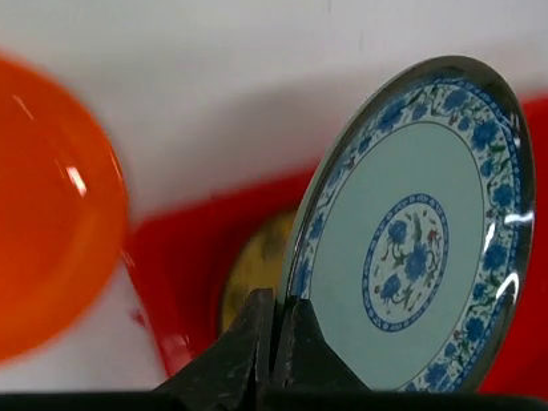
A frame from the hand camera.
| the spot at 221,310 depth (cm) | 31.1 |
| nearer to lens (the spot at 415,140 / the spot at 248,209) | spot at 415,140 |
| the spot at 283,156 z-depth (cm) | 36.0 |
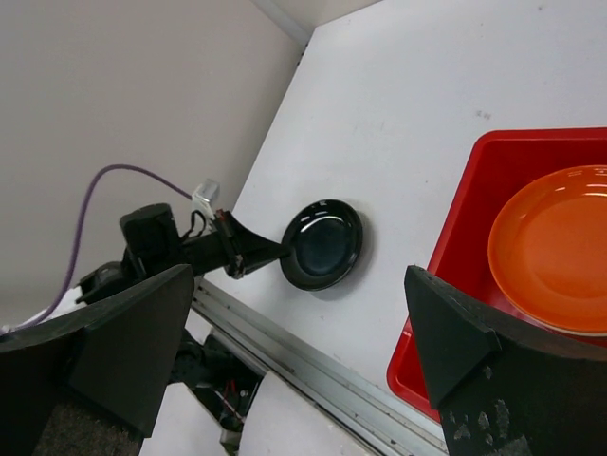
| the spot at 531,321 depth (cm) | 34.8 |
| nearer to lens (the spot at 447,131 / the spot at 55,359) | spot at 55,359 |
| the spot at 316,434 z-depth (cm) | 48.1 |
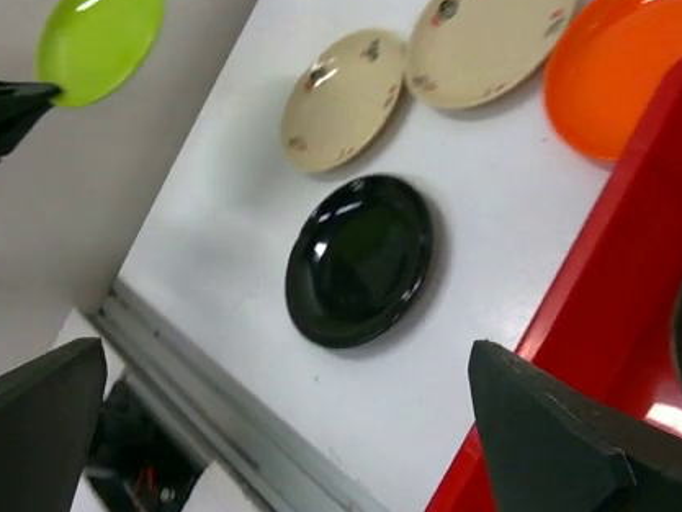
| the spot at 391,43 depth (cm) | 60.4 |
| nearer to lens (the spot at 146,149 / the spot at 205,213) | spot at 205,213 |
| the spot at 401,339 z-depth (cm) | 47.8 |
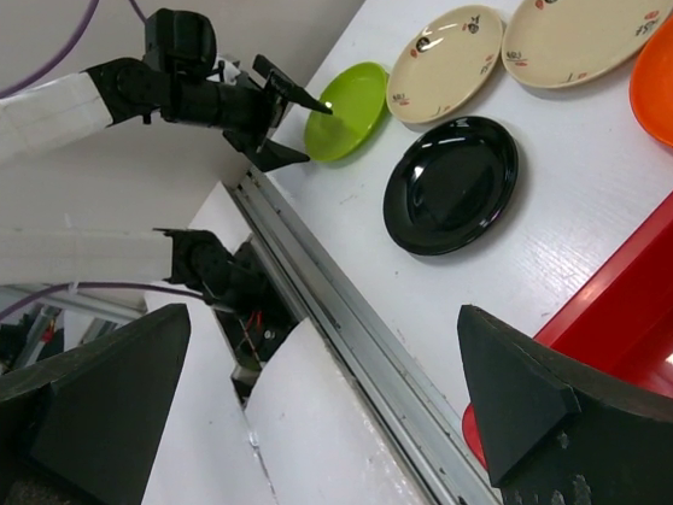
| the spot at 70,495 depth (cm) | 8.8 |
| nearer to lens (the spot at 123,436 / the spot at 91,40) | spot at 123,436 |
| the spot at 156,380 z-depth (cm) | 12.6 |
